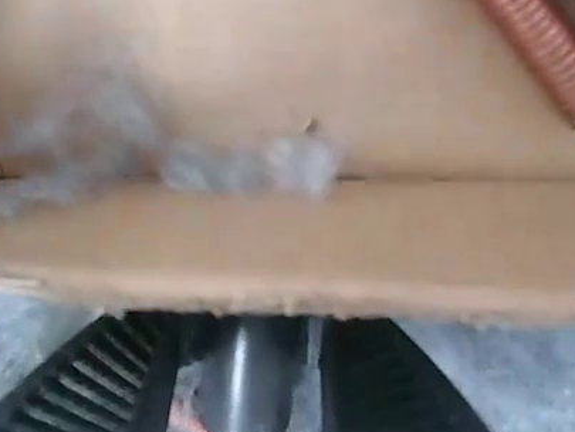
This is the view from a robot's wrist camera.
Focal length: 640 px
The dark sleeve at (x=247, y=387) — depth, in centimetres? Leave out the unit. 12.2
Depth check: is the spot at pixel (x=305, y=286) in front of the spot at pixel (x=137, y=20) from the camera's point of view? yes
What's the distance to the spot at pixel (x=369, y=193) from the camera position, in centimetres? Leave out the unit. 12.1
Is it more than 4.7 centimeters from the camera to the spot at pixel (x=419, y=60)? yes
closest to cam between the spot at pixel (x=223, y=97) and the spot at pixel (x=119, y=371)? spot at pixel (x=119, y=371)
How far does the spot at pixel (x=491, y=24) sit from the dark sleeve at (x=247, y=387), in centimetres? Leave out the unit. 7.9
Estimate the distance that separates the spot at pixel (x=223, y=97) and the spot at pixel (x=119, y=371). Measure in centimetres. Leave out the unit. 5.6
